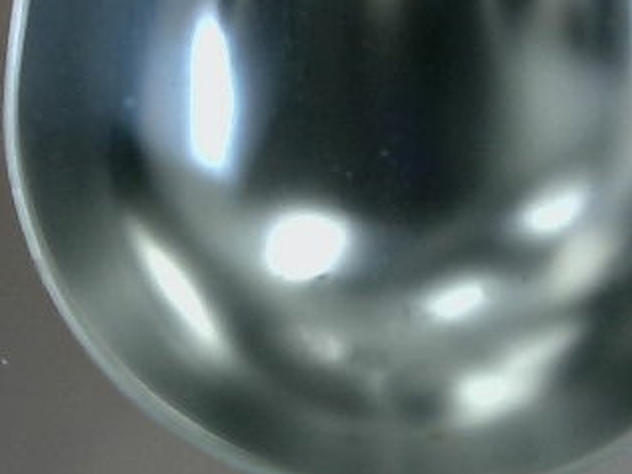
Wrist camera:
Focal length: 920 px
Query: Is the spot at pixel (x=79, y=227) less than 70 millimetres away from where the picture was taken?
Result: no
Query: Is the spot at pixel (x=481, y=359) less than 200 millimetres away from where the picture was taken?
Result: yes
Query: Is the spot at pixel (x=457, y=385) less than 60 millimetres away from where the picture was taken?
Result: no
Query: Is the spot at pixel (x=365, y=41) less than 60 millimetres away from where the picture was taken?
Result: no
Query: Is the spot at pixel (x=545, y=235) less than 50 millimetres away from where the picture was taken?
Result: no
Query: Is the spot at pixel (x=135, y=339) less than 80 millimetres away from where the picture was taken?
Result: no
